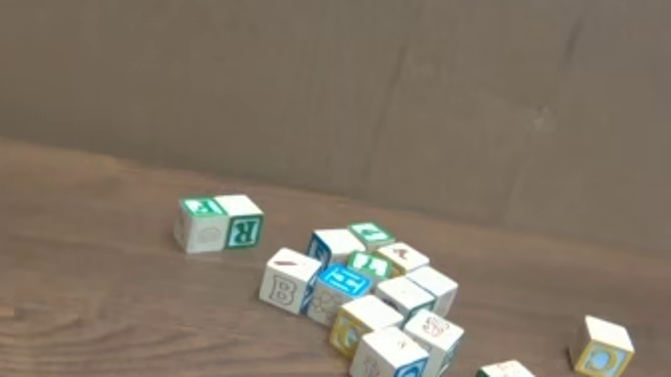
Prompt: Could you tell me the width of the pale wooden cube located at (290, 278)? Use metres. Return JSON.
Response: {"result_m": 0.03}

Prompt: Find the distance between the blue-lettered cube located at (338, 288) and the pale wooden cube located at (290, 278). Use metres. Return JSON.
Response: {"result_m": 0.03}

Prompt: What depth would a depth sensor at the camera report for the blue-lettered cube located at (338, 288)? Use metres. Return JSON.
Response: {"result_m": 0.42}

